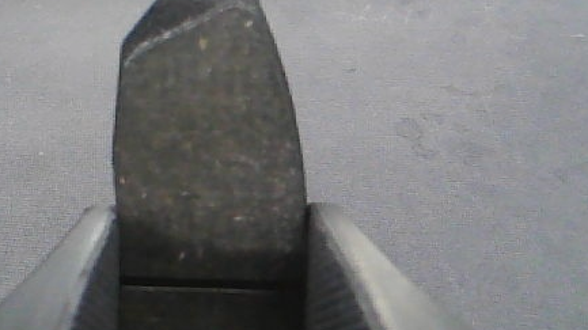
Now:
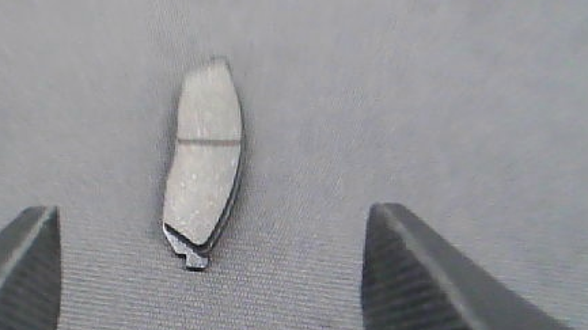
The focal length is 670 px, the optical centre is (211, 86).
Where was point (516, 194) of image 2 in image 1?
[520, 300]
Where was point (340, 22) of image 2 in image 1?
[354, 164]
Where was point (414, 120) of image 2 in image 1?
[424, 240]
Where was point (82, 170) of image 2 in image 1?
hidden
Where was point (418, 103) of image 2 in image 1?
[426, 227]
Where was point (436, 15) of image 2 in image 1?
[437, 157]
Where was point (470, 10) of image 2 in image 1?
[466, 153]
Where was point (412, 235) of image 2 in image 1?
on the gripper
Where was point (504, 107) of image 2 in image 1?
[502, 229]
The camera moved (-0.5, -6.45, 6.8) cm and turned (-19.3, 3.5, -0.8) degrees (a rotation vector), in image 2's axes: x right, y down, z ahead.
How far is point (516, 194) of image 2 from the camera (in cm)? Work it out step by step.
In image 1: (520, 300)
Lens distortion: small
With the camera's turn undone = (520, 300) rotated by (19.3, -3.5, 0.8) degrees = (457, 69)
Parallax in y = 69 - 194 = -125 px
Pixels from centre = 69 - 86 = -17 px
Depth = (focal length * move down - pixels from centre * move ahead) / parallax = (670 * (-6.45) - (-17) * 6.8) / (-125) = (-4321.5 - (-115.6)) / (-125) = -4205.9 / (-125) = 33.6 cm
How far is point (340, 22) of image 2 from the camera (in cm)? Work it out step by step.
In image 1: (354, 164)
Lens distortion: small
With the camera's turn undone = (354, 164) rotated by (19.3, -3.5, 0.8) degrees = (314, -62)
Parallax in y = -62 - 22 = -84 px
Pixels from centre = -62 - 86 = -148 px
Depth = (focal length * move down - pixels from centre * move ahead) / parallax = (670 * (-6.45) - (-148) * 6.8) / (-84) = (-4321.5 - (-1006.4)) / (-84) = -3315.1 / (-84) = 39.5 cm
